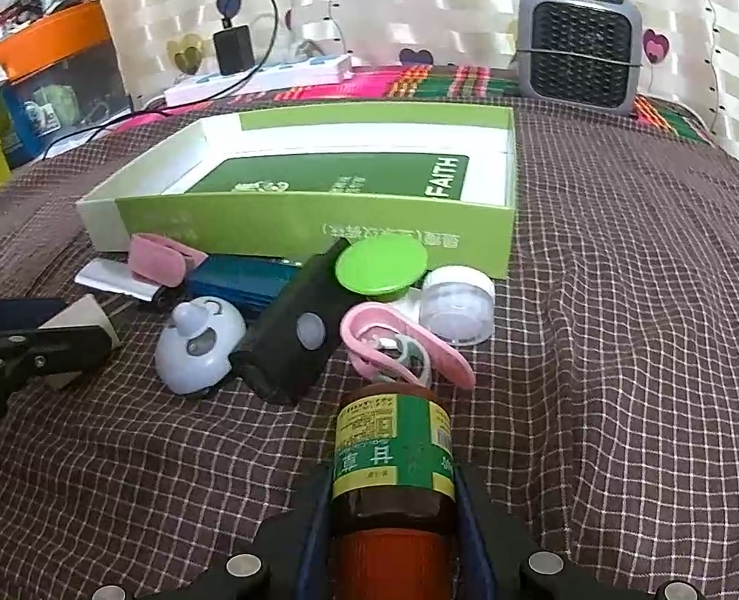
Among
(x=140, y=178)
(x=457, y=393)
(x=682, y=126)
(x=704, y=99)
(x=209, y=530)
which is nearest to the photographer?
(x=209, y=530)

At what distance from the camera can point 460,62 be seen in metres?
0.554

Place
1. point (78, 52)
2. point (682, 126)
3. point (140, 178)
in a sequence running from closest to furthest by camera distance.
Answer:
point (140, 178) → point (682, 126) → point (78, 52)

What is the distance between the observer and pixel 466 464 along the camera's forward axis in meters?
0.106

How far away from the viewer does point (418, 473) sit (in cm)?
9.7

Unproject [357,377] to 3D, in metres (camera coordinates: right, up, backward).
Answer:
(-0.004, -0.027, -0.158)

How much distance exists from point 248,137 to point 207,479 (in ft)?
0.918

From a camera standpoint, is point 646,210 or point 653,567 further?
point 646,210

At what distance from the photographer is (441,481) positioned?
0.321 feet

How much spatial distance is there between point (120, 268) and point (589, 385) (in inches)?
9.07

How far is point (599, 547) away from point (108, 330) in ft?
0.666

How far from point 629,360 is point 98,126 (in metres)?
0.738

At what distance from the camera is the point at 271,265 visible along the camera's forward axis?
194 mm

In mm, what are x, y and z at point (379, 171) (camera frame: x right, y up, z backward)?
(6, 82, -280)

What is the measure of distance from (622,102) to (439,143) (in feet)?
0.687

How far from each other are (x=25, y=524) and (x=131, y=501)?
52 millimetres

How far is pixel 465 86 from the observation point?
0.471 meters

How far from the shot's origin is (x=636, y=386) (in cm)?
14.0

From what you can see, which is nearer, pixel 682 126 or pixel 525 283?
pixel 525 283

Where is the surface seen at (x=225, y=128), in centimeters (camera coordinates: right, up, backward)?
(-11.5, 14.0, -33.5)

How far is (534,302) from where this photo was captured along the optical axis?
18.0 centimetres

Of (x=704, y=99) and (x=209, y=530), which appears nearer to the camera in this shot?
(x=209, y=530)

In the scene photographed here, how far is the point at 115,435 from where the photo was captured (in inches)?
5.64
